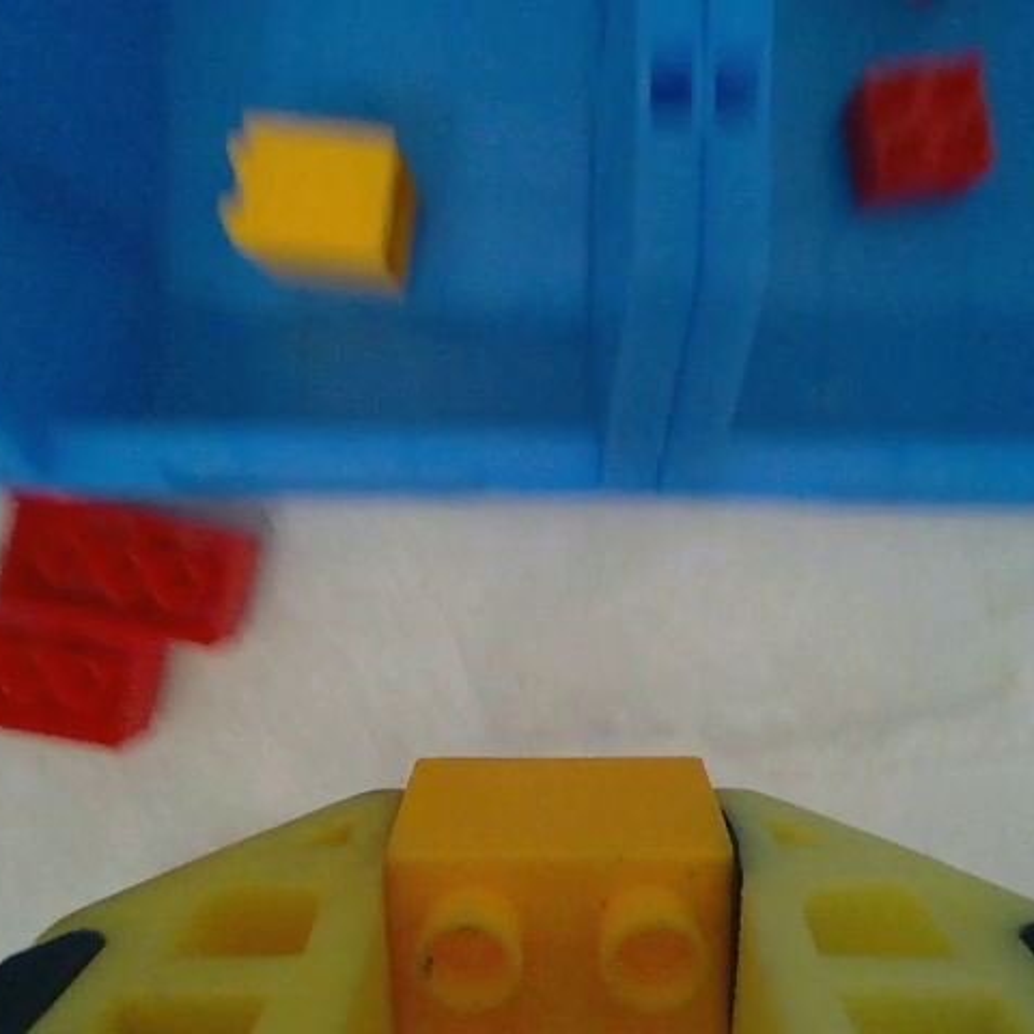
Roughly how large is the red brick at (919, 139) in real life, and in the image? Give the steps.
True size ≈ 3.7 cm
Edges: (911, 58), (926, 202)
Apparent size = √((926 - 911)² + (202 - 58)²) = 145 px
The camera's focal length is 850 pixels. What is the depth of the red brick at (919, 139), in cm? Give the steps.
Distance = focal length · true size / apparent size = 850 · 3.7 / 145 = 21.7 cm
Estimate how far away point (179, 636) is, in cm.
22.6
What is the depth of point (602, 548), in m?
0.248
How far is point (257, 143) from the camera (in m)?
0.211
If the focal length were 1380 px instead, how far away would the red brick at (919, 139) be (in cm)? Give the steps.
Distance = focal length · true size / apparent size = 1380 · 3.7 / 145 = 35.2 cm
